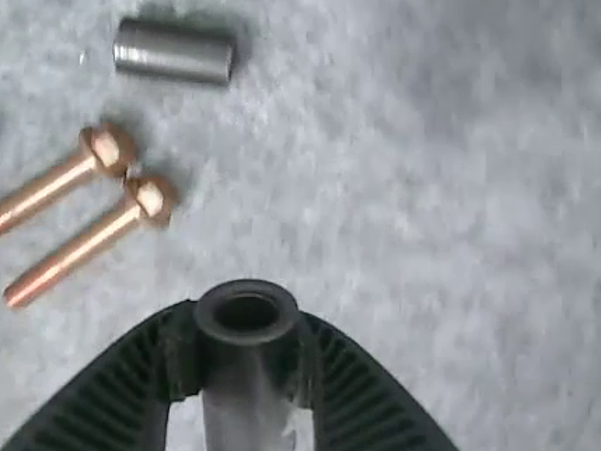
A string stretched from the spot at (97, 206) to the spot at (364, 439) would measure 6.0 inches.
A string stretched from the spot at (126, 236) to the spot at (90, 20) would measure 2.8 inches.
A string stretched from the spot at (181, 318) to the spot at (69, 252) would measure 4.2 inches.
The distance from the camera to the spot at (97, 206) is 8.5 inches.
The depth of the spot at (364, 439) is 3.7 inches.
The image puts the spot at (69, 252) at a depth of 8.4 inches.
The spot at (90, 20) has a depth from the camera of 7.7 inches.
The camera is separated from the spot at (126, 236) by 8.7 inches.
